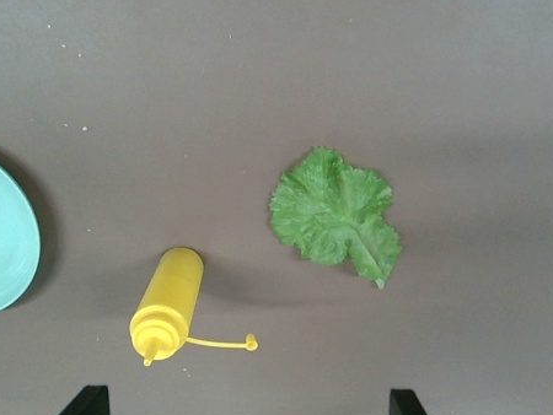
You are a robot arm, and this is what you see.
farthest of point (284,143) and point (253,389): point (253,389)
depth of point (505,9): 0.44 metres
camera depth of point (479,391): 0.58 metres
